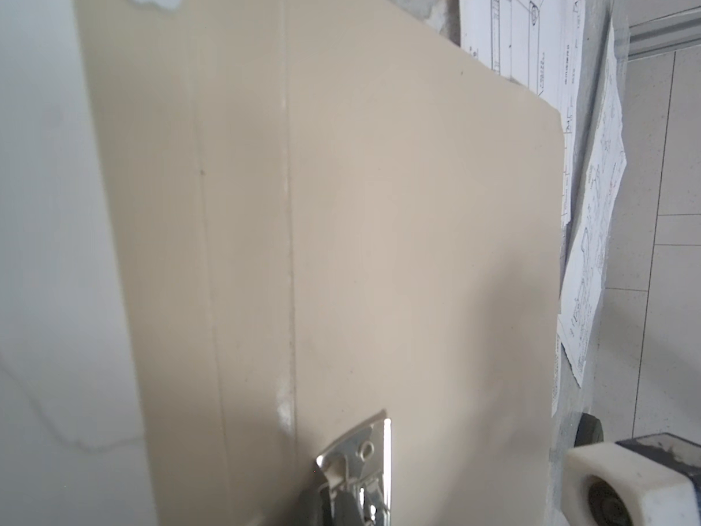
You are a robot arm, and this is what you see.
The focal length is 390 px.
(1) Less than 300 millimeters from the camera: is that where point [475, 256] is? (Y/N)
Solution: Y
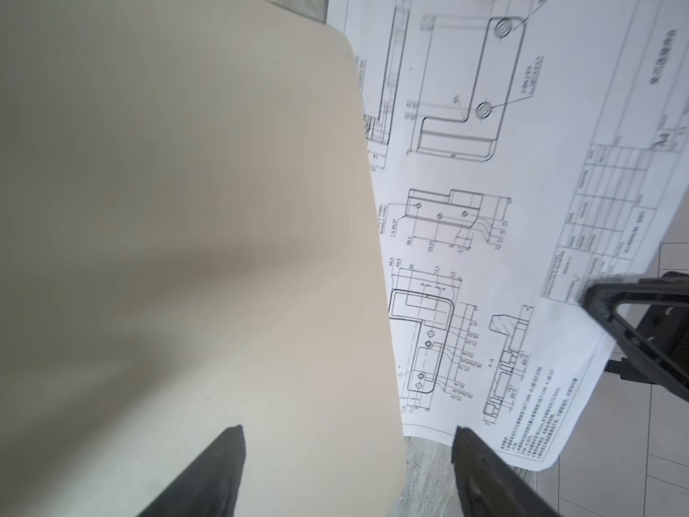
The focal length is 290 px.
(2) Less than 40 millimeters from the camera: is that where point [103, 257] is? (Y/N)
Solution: N
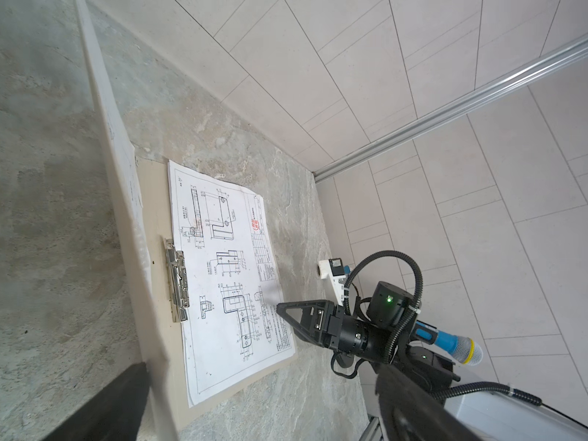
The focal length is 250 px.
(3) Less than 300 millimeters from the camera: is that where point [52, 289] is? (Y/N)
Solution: Y
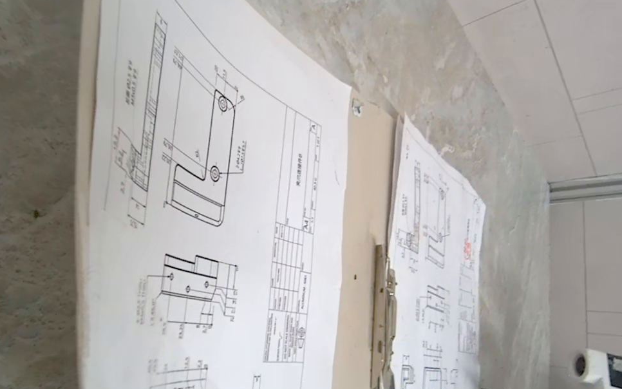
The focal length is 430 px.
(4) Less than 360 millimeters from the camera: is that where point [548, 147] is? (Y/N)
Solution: N
